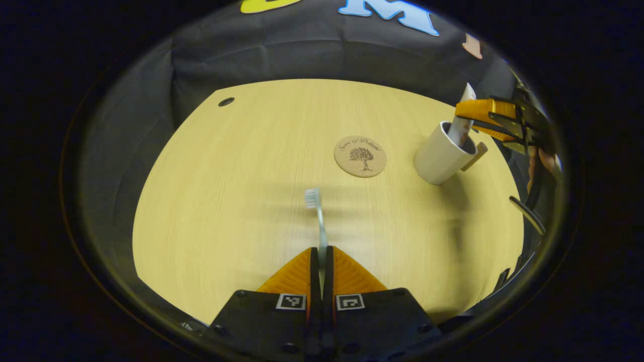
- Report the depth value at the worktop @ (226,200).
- 229 mm
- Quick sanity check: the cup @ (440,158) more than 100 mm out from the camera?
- Yes
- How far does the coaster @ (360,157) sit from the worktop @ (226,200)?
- 244 mm
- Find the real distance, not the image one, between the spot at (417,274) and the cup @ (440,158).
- 207 mm
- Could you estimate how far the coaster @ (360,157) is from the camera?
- 271 mm
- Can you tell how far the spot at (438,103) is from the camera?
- 413 mm
